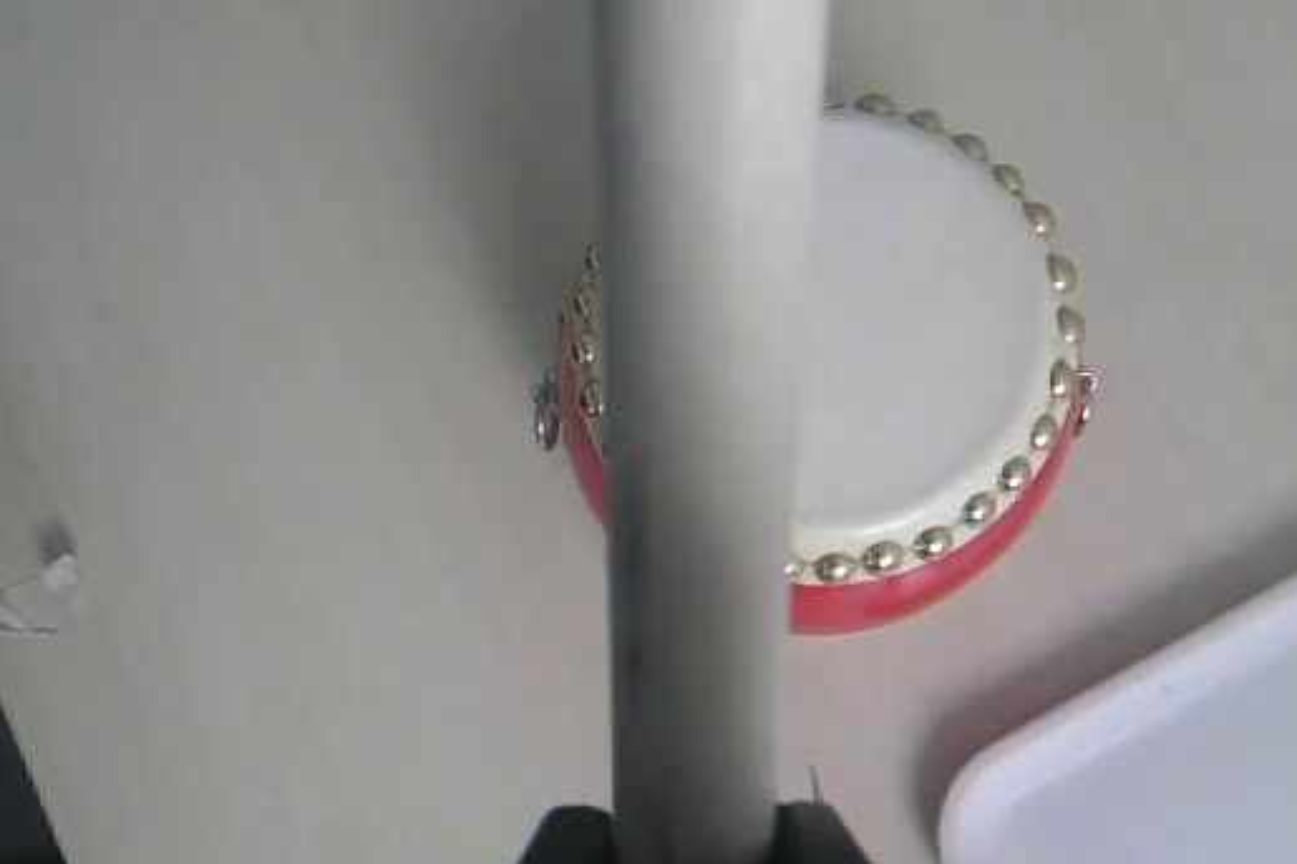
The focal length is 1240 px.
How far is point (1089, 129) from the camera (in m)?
0.411
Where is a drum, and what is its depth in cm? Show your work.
Pixel: (948, 391)
Endpoints: (931, 602), (967, 135)
Size in pixels = sqrt((967 - 931)^2 + (602 - 135)^2) = 468 px
Actual size ≈ 11.8 cm
Distance from the camera = focal length * actual size / size in pixels = 1240 * 11.8 / 468 = 31.3 cm
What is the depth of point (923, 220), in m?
0.298
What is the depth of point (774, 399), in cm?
8.5
